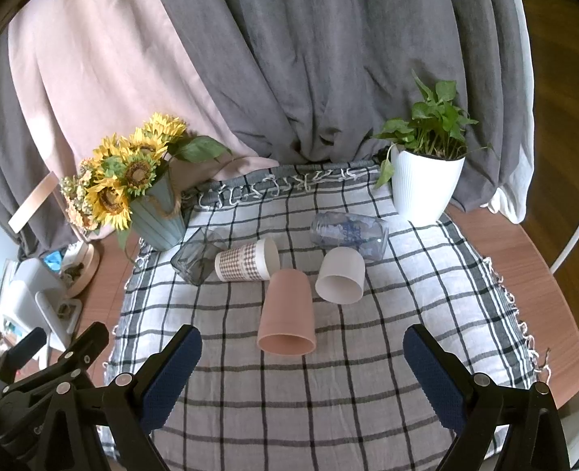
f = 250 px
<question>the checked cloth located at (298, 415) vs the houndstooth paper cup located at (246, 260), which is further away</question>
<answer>the houndstooth paper cup</answer>
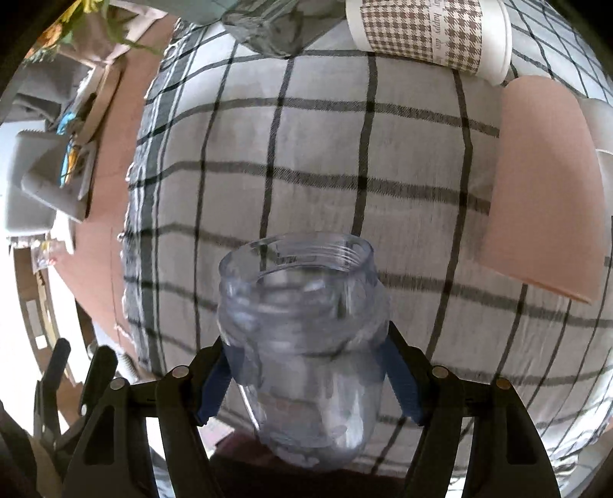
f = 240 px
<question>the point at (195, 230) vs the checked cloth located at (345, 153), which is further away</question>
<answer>the point at (195, 230)</answer>
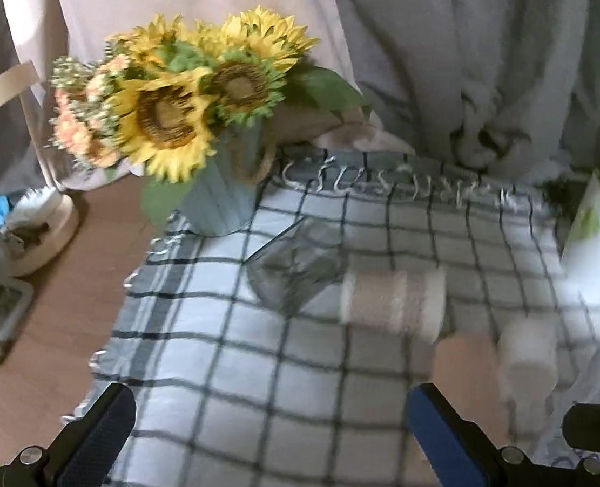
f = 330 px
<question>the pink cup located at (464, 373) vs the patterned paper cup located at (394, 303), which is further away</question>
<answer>the patterned paper cup</answer>
